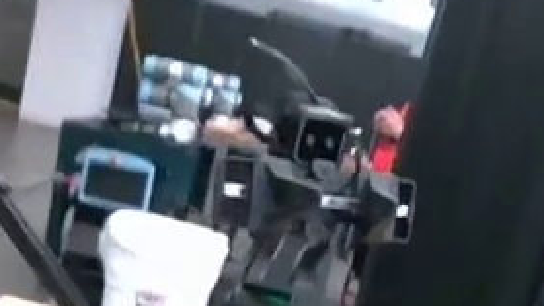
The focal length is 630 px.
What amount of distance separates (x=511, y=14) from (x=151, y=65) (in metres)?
1.706

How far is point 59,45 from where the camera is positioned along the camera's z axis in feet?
16.094

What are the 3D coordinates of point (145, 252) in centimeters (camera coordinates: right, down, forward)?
(-43.5, 34.8, 218.0)

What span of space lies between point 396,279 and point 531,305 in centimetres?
35.3

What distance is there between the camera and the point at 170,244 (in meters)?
2.203

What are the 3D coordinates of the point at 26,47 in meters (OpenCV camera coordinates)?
(-1.818, -0.764, 4.915)

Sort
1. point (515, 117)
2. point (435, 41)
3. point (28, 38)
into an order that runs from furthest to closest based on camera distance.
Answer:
point (28, 38), point (435, 41), point (515, 117)

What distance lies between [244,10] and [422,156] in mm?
3283

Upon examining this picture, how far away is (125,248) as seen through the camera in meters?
2.194

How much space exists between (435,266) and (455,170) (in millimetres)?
234

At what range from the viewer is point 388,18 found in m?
4.455

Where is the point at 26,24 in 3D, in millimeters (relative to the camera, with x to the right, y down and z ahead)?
(-1806, -931, 4905)

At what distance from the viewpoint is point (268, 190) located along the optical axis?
51.8 centimetres

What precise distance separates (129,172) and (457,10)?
1.570m

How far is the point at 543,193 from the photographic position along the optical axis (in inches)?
52.12

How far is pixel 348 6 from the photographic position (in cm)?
451.5

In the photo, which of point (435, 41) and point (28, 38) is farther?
point (28, 38)

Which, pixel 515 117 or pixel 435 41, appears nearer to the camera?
pixel 515 117

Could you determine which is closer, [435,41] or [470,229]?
[470,229]

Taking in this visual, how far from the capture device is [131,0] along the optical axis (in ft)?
15.772

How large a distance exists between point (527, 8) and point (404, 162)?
455mm

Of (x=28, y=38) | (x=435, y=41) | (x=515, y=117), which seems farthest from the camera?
(x=28, y=38)

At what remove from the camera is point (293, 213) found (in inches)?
19.71
